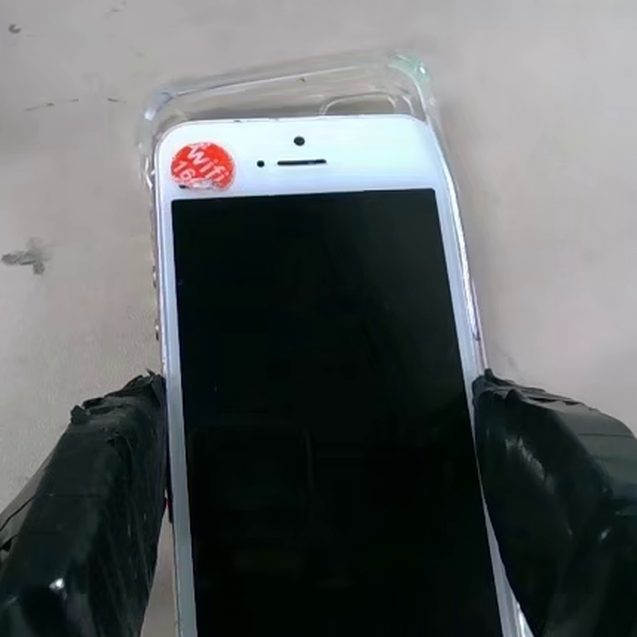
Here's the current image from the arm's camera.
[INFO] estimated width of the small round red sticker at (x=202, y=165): 1.1 centimetres
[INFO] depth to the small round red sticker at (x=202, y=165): 10.7 centimetres
